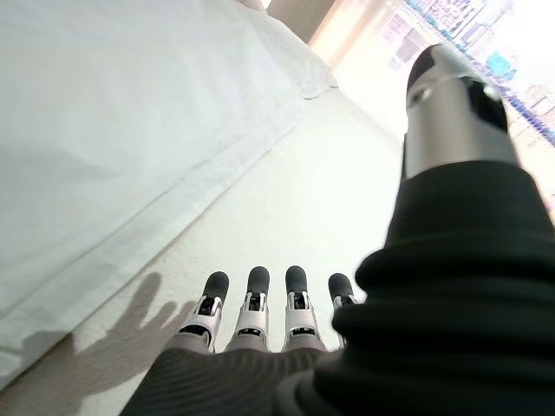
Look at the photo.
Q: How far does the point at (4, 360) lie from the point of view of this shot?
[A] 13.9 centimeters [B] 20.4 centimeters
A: B
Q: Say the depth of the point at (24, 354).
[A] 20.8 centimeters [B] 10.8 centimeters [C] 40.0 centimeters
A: A
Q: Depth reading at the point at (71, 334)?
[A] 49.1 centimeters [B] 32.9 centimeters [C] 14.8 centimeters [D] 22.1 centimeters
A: D
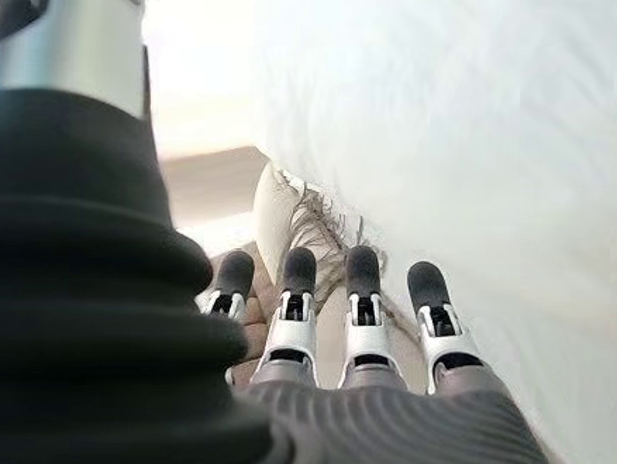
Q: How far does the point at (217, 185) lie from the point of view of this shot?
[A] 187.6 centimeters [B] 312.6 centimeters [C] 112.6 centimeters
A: B
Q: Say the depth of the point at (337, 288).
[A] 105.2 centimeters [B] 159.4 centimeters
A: A
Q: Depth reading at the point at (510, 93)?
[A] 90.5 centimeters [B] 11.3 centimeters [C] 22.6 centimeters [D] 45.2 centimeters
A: D
